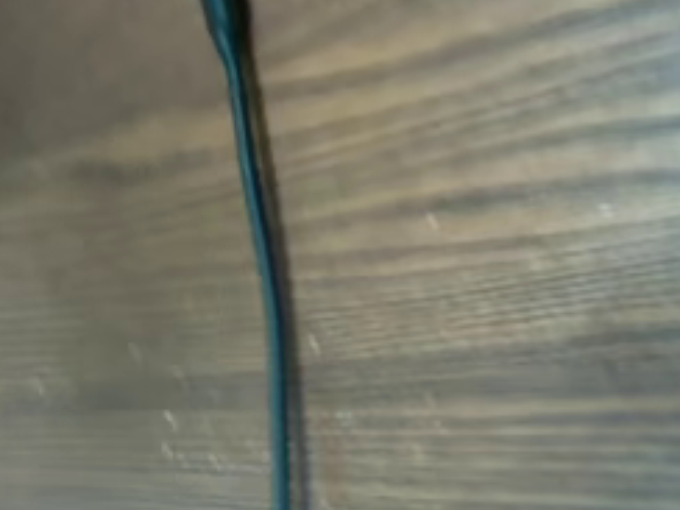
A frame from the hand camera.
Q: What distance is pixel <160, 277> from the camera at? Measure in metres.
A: Roughly 0.262 m from the viewpoint.
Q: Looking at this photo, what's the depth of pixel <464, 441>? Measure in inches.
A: The depth is 8.0 in.
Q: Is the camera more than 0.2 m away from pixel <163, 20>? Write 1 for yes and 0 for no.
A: 1
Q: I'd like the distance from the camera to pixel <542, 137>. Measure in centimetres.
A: I'd estimate 18.1 cm.
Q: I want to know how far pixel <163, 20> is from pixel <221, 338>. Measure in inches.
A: I get 3.3 in.
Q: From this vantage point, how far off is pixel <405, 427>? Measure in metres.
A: It's about 0.213 m away.
